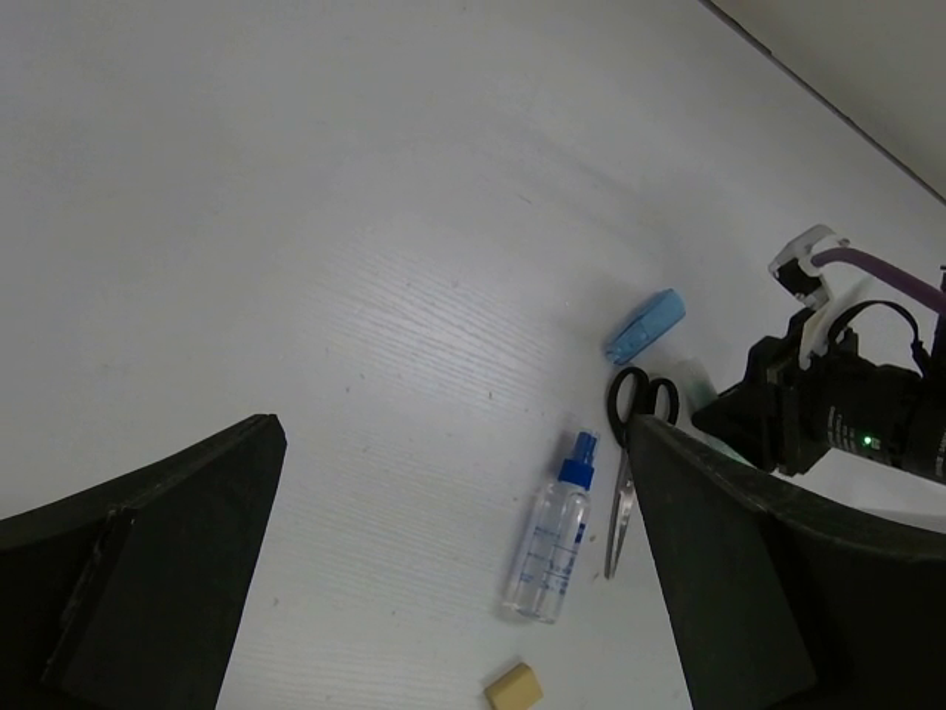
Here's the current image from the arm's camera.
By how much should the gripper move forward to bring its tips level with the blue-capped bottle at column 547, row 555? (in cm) 5.9 centimetres
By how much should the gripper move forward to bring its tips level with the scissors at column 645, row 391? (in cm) 18.2 centimetres
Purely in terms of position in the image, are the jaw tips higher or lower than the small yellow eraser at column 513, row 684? higher
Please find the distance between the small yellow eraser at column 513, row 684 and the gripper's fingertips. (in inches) 11.7 inches
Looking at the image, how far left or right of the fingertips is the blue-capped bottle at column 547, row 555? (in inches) right 2.1 inches
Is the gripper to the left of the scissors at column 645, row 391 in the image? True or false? true
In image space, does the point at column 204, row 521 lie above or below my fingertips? below
